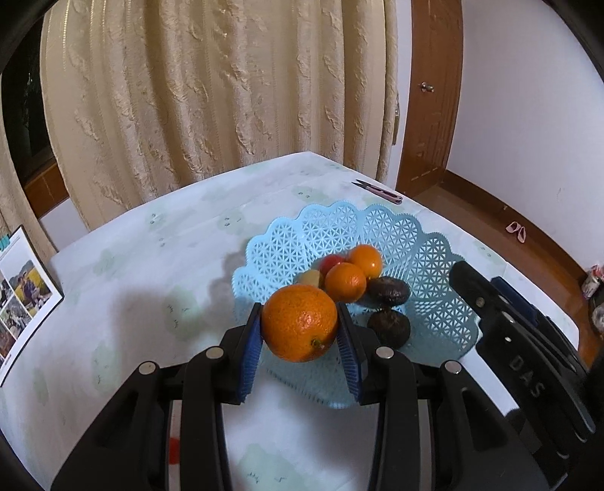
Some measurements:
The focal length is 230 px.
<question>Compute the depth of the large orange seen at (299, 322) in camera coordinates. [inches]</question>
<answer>3.8 inches</answer>
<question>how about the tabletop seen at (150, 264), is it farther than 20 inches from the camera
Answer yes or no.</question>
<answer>no</answer>
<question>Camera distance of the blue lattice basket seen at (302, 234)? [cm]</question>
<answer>25.9 centimetres</answer>
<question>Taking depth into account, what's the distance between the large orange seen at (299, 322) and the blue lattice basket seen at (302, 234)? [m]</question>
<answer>0.169 metres</answer>
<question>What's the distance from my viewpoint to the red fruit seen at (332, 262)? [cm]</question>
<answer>23.4 centimetres</answer>
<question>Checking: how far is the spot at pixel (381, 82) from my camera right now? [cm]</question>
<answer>69.8 centimetres</answer>
